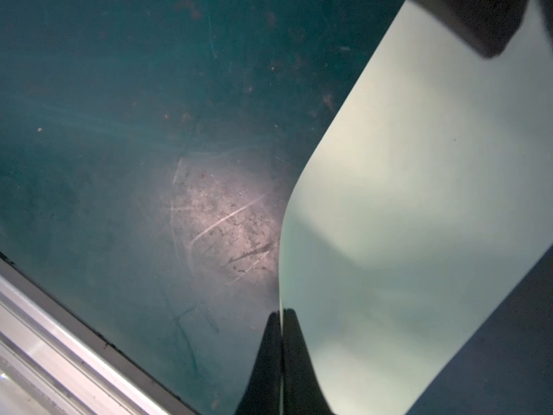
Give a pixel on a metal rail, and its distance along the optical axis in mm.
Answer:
(32,323), 174 mm

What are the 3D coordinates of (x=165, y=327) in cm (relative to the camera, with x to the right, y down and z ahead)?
(-7.1, 7.1, 15.2)

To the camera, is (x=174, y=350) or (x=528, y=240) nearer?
(x=528, y=240)

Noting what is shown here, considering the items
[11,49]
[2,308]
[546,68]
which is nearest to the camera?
[546,68]

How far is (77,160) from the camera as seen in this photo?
0.146 metres

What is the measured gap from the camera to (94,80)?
5.29 inches

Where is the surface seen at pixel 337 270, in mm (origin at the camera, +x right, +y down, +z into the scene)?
(32, 30, 123)

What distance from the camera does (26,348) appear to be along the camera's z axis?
0.585ft

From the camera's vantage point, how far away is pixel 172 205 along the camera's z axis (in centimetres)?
13.7

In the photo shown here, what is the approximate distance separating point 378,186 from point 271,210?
0.055 metres

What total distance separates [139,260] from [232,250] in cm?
6.3

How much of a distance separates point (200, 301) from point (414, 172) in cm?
13.5

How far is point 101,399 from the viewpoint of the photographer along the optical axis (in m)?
0.171

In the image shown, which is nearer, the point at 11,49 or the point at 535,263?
the point at 535,263

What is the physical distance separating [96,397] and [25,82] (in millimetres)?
206

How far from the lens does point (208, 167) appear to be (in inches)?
5.07

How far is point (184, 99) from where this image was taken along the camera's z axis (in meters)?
0.125

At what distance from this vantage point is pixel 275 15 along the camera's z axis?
0.109m
